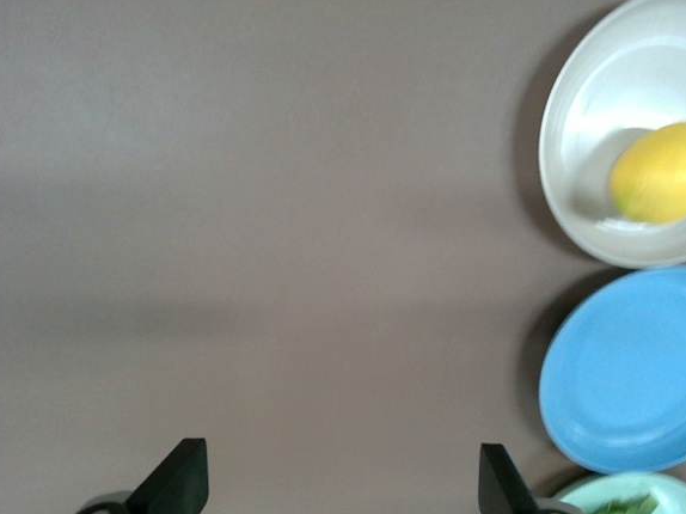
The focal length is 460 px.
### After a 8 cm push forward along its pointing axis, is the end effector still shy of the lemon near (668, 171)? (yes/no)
Yes

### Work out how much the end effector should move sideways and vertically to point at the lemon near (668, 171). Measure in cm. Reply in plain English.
20.8 cm to the right and 12.8 cm up should do it.

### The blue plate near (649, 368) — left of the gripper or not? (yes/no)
No

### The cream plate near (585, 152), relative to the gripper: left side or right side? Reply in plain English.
Right for the cream plate near (585, 152).

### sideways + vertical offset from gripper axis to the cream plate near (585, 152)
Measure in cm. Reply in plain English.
The in-plane displacement from the gripper axis to the cream plate near (585, 152) amounts to 17.5 cm to the right and 15.2 cm up.

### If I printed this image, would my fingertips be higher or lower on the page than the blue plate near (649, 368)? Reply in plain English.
The fingertips are lower in the image.

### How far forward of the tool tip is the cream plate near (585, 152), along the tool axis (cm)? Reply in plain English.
The cream plate near (585, 152) is 20.9 cm ahead.

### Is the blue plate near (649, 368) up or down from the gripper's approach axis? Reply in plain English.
To aim directly at the blue plate near (649, 368), the end effector must shift, in its own frame, down.

